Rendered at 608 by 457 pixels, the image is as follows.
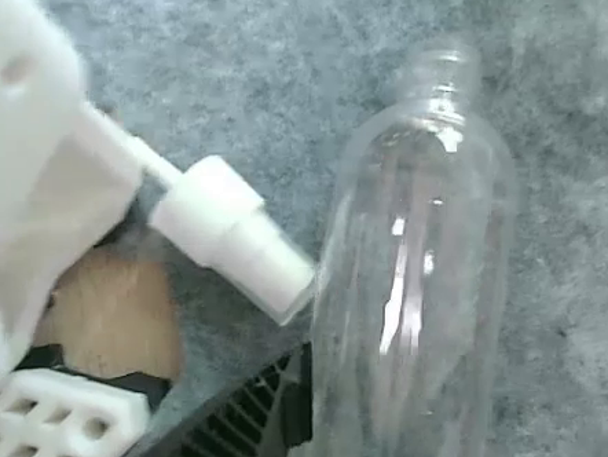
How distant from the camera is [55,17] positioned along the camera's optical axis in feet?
0.60

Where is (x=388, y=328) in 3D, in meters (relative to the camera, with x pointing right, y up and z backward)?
(0.019, -0.023, -0.141)

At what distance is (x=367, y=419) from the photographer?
0.14 m

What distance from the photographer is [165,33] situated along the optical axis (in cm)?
18.0

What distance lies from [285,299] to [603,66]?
0.370 ft

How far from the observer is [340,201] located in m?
0.15

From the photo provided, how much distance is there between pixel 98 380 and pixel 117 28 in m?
0.10

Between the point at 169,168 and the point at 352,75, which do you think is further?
the point at 352,75

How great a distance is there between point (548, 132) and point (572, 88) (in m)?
0.01

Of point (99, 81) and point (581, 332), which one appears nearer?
point (581, 332)

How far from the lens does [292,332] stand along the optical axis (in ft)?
0.52

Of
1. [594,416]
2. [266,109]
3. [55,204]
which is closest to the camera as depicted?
[55,204]

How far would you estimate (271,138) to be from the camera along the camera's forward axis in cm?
17.2

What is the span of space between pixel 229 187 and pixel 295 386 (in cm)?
5.2

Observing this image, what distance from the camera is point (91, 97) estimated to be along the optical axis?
0.18m

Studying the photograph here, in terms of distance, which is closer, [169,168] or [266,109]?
[169,168]

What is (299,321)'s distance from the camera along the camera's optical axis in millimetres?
160

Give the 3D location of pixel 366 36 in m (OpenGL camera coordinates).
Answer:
(0.018, 0.054, -0.177)

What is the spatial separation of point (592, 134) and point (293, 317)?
0.319 ft

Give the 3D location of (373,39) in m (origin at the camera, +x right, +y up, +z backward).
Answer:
(0.020, 0.053, -0.177)

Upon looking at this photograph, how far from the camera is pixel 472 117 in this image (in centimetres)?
17.1

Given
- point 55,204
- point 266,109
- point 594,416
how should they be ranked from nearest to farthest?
point 55,204
point 594,416
point 266,109

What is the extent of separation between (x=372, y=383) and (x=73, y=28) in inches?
4.93
